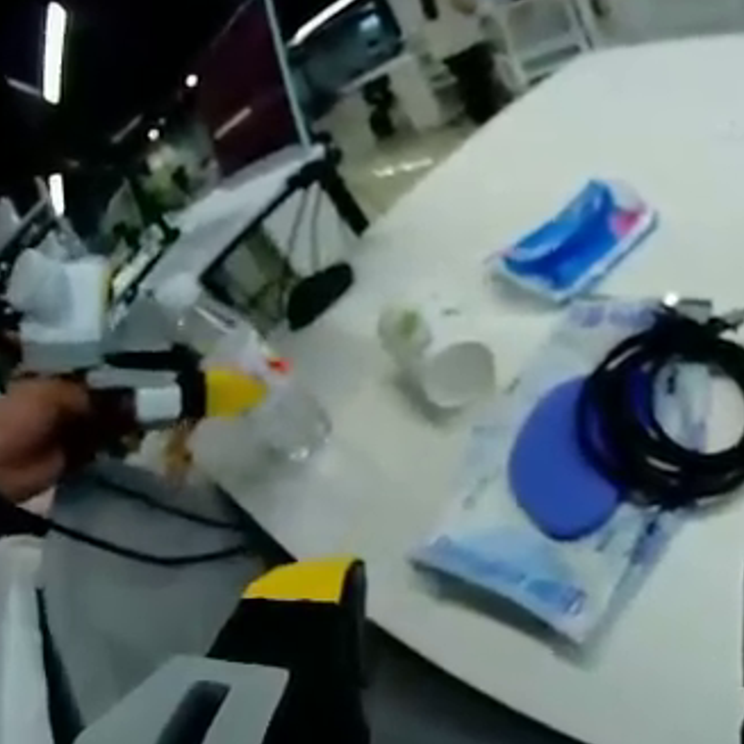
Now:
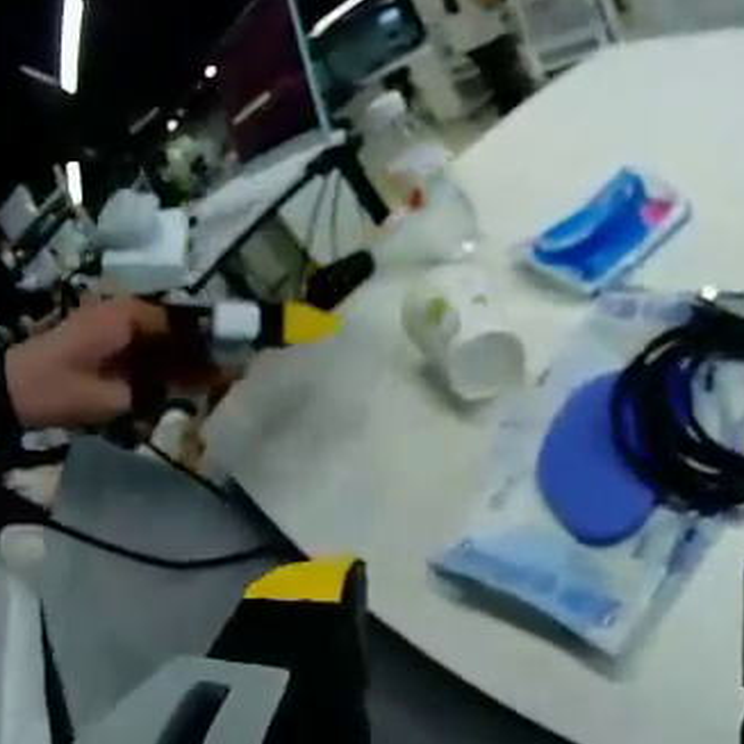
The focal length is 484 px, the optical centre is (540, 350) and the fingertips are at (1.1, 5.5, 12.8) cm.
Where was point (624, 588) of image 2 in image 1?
[589, 579]
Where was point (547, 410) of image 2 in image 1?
[517, 416]
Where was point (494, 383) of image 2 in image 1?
[467, 391]
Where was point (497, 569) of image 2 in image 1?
[471, 564]
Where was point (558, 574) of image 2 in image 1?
[528, 567]
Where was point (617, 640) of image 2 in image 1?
[583, 628]
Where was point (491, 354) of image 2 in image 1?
[463, 364]
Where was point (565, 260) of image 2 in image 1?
[535, 270]
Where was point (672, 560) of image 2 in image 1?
[634, 553]
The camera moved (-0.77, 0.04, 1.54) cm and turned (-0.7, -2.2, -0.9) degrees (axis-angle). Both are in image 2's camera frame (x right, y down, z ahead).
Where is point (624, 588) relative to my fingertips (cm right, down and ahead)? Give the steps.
Same point in image 1: (589, 579)
Lens distortion: too large to triangulate
Estimated depth ≈ 18.9 cm
Right of the camera ≈ 3.6 cm
Down from the camera ≈ 10.3 cm
From the fingertips = (right, down, depth) - fingertips = (3.6, 10.3, 18.9) - (1.1, 5.5, 12.8) = (2.5, 4.8, 6.1) cm
Is that point where the fingertips would close? no
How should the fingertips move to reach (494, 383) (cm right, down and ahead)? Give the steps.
Same point in image 1: (467, 391)
Lens distortion: small
Corrected for the turn = (467, 391) rotated by (0.7, 2.2, 0.9) degrees = (485, 384)
Shift in x = 485 - 494 = -9 px, too small to triangulate
Estimated depth ≈ 31.2 cm
Right of the camera = (x - centre x) × depth / focal length = (494 - 540) × 31.2 / 484 = -3.0 cm
Down from the camera = (y - centre y) × depth / focal length = (383 - 350) × 31.2 / 484 = 2.1 cm
From the fingertips = (right, down, depth) - fingertips = (-3.0, 2.1, 31.2) - (1.1, 5.5, 12.8) = (-4.1, -3.4, 18.4) cm
Is that point where the fingertips would close? no
